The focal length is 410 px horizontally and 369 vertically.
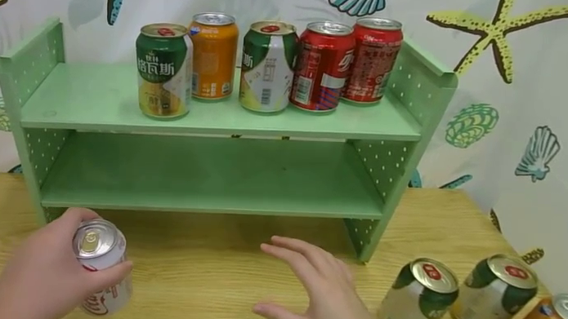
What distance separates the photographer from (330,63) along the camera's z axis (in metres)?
0.500

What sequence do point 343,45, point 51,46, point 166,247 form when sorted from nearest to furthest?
point 343,45, point 51,46, point 166,247

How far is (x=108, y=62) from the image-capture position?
590 millimetres

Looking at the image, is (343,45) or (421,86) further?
(421,86)

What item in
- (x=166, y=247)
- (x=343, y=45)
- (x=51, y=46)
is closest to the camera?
(x=343, y=45)

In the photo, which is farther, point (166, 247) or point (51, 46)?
point (166, 247)

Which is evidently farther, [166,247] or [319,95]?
[166,247]

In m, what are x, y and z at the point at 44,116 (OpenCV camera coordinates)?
(-0.289, -0.057, 0.452)

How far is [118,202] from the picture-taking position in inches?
21.67

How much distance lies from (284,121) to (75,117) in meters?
0.259

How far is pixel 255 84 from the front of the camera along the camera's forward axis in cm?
49.4

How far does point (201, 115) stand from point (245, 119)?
0.184 feet

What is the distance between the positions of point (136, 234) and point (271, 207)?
0.240m

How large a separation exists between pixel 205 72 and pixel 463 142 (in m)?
0.534

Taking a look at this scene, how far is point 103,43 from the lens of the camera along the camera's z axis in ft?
1.900

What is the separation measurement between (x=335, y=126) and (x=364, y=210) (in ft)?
0.516

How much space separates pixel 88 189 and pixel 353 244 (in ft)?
1.425

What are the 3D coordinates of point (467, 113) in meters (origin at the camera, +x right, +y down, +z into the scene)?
(0.308, -0.090, 0.784)

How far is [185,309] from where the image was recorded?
0.562 metres

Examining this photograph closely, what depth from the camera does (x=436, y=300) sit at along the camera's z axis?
54.0 cm

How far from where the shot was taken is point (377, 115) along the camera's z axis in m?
0.567

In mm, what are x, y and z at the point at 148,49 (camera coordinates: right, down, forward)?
(-146, -134, 424)

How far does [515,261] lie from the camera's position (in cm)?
59.9
